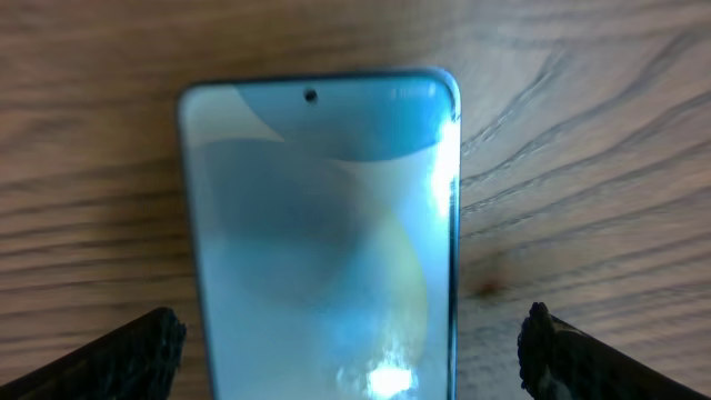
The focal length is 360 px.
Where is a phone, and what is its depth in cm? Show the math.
Location: (322, 153)
Endpoints: (192, 235), (457, 235)
Size in pixels = 457 - 192 = 265 px
Real size ≈ 7.1 cm
Depth = focal length × real size / size in pixels = 360 × 7.1 / 265 = 9.6 cm
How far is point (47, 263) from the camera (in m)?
0.119
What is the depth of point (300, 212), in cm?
9.4
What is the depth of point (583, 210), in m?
0.103
